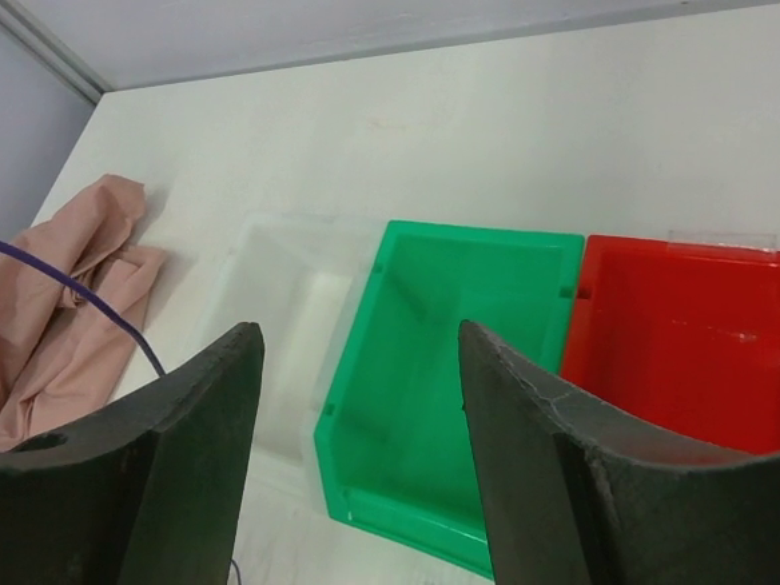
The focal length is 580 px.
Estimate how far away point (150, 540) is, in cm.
7.3
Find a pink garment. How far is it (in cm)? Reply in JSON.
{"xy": [18, 370], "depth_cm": 54.6}
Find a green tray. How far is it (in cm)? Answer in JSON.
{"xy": [493, 277], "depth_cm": 36.9}
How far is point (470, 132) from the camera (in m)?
0.477
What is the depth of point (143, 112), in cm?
70.7
